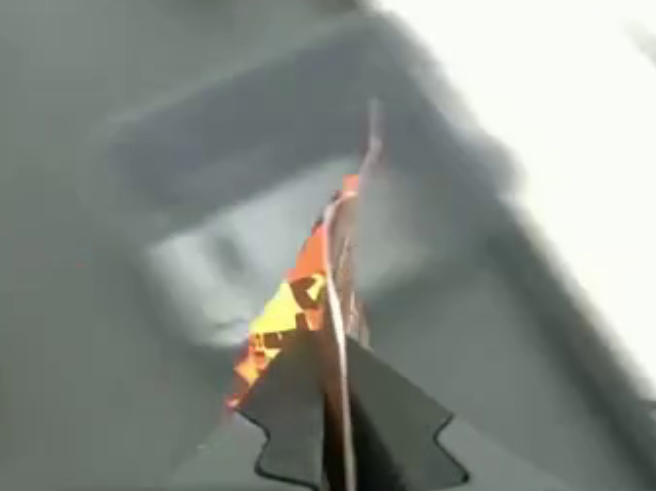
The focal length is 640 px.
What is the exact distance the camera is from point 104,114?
41.3 centimetres

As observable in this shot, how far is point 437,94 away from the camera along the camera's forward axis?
0.376m

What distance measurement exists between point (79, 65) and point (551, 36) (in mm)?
340

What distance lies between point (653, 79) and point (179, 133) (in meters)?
0.342

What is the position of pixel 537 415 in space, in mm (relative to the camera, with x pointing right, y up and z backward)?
(115, -94, -365)

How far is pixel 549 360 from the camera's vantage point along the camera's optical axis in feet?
1.243

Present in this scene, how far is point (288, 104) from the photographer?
1.287 feet

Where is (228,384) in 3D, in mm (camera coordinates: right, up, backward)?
(-56, -77, -350)

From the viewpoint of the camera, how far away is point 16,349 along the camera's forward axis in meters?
0.344

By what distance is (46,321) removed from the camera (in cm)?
35.2

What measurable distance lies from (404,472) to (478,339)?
0.322 metres

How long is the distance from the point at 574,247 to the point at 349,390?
0.356m

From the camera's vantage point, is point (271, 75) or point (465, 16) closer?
point (271, 75)

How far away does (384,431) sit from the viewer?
7.5 cm

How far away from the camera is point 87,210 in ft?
1.258

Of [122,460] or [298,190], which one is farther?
[298,190]

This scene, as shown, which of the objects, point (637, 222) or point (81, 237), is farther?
point (637, 222)
